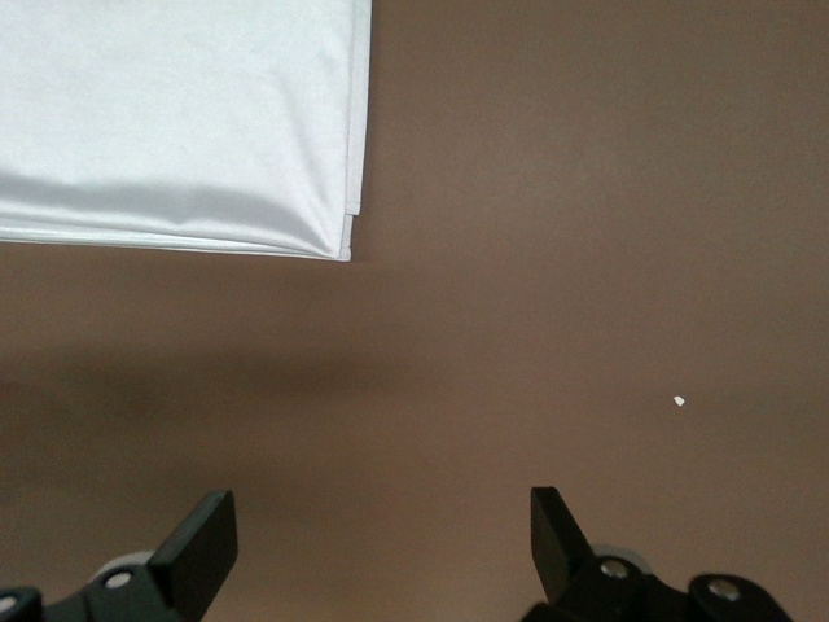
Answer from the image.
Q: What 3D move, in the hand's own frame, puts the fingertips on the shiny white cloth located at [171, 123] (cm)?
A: left by 18.2 centimeters / up by 18.2 centimeters / forward by 25.5 centimeters
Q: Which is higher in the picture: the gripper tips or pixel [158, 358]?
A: pixel [158, 358]
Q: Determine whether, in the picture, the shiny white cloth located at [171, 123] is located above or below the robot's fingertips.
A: above
